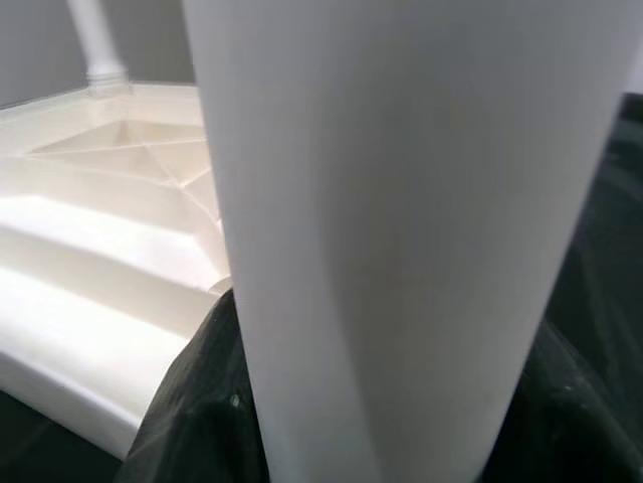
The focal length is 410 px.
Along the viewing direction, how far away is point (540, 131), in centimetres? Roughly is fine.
5 cm from the camera.
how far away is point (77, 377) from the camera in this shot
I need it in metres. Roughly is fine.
It's about 0.13 m away.
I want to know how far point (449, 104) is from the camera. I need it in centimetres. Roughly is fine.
Depth: 4 cm.
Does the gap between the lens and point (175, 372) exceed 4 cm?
Yes.
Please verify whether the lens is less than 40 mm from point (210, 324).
No.
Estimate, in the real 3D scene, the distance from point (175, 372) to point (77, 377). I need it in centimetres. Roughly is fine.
Estimated: 10 cm.
